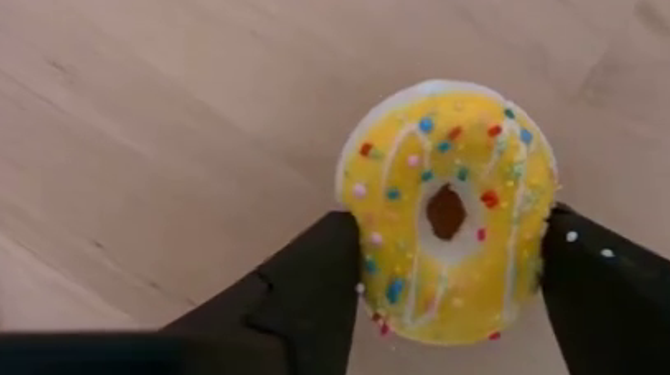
how wide would u say the yellow sprinkled donut is

36 millimeters

If I'm looking through this camera, how far away is the yellow sprinkled donut?

97 millimeters

